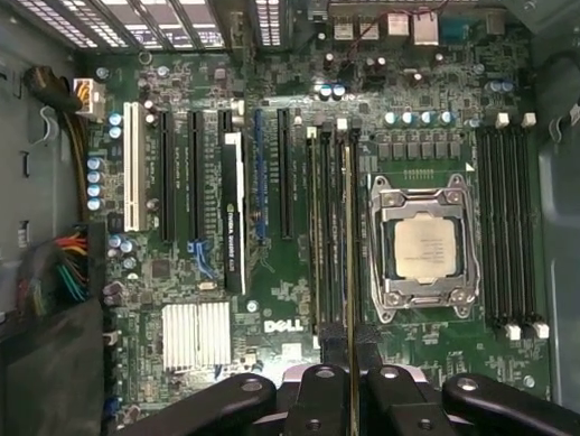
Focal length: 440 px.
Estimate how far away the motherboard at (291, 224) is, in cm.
31.0
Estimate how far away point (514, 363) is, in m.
0.315
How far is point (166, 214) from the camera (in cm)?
29.9
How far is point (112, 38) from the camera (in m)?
0.283
